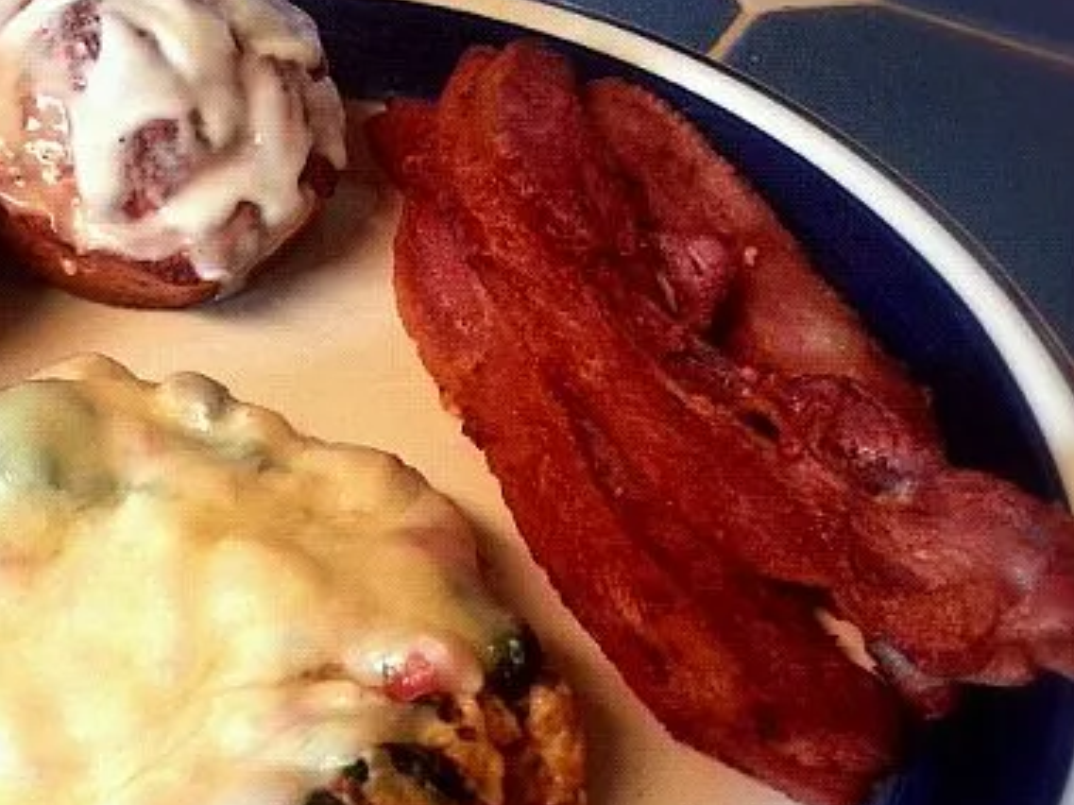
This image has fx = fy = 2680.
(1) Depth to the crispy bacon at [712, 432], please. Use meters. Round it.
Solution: Close to 0.41 m.
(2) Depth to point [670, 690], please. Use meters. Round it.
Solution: Close to 0.38 m.
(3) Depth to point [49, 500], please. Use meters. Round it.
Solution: Close to 0.37 m.
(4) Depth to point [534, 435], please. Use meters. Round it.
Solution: Close to 0.41 m.
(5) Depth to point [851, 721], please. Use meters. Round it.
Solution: Close to 0.38 m.
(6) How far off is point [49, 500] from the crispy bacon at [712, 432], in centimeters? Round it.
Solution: Close to 10 cm.
